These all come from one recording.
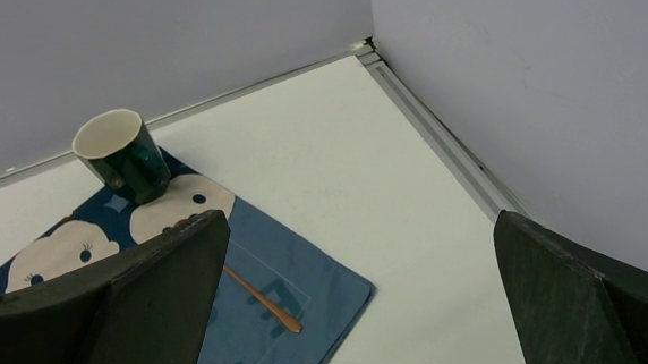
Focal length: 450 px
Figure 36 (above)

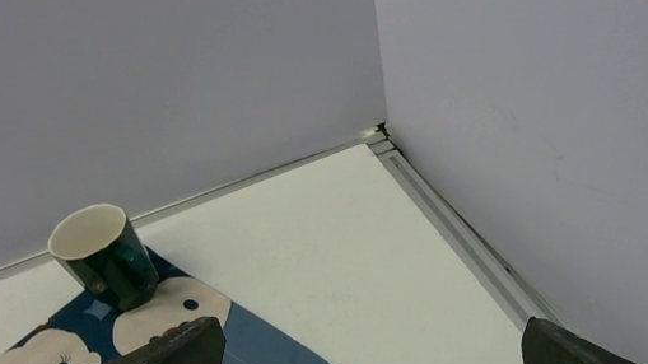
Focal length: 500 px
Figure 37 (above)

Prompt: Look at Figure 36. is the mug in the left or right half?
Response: Left

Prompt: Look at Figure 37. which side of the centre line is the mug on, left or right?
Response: Left

